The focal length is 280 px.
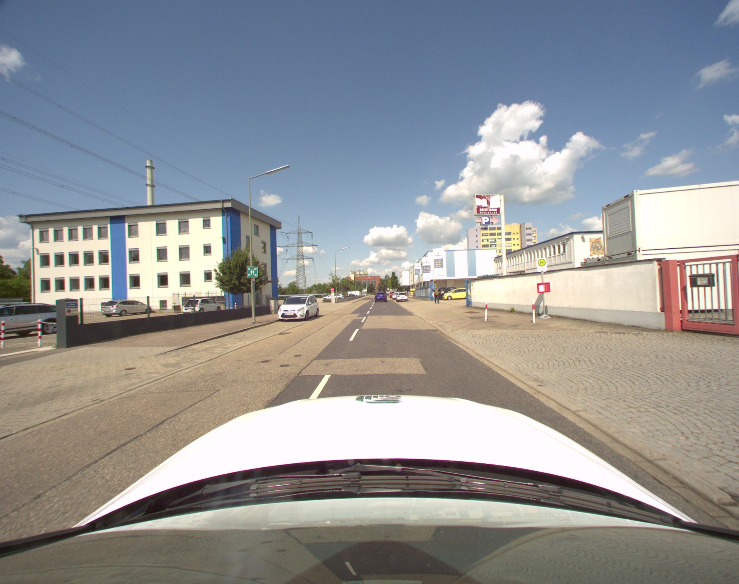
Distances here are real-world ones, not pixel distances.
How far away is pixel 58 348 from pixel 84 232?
116ft

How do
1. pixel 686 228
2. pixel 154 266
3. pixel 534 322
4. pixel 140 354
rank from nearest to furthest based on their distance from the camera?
pixel 140 354, pixel 534 322, pixel 686 228, pixel 154 266

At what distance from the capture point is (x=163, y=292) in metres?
32.1

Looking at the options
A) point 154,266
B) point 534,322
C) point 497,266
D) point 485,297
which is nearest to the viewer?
point 534,322

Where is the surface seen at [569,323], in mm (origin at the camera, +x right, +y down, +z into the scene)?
(7457, 1242, 10572)

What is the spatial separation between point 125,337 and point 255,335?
182 inches

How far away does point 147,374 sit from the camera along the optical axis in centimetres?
622

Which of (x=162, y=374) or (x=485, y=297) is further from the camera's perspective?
(x=485, y=297)

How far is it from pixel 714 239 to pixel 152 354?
73.6 feet

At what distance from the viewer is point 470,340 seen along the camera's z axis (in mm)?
9134

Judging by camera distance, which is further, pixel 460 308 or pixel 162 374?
pixel 460 308

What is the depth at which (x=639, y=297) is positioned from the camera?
28.7 feet

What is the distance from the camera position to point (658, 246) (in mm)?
12613

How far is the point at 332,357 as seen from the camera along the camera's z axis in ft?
23.4

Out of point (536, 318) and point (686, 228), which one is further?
point (686, 228)

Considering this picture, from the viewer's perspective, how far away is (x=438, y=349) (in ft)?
24.9

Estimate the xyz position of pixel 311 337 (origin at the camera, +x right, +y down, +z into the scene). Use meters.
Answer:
(-2.44, 1.79, 10.61)

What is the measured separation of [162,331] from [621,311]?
18035 mm

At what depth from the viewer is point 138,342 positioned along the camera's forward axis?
10.2 metres

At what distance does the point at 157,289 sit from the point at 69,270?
12.1 metres

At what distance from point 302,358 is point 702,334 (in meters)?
10.5

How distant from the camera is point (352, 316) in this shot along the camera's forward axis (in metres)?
20.0

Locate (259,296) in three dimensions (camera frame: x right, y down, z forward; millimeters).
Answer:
(-15502, 813, 37244)
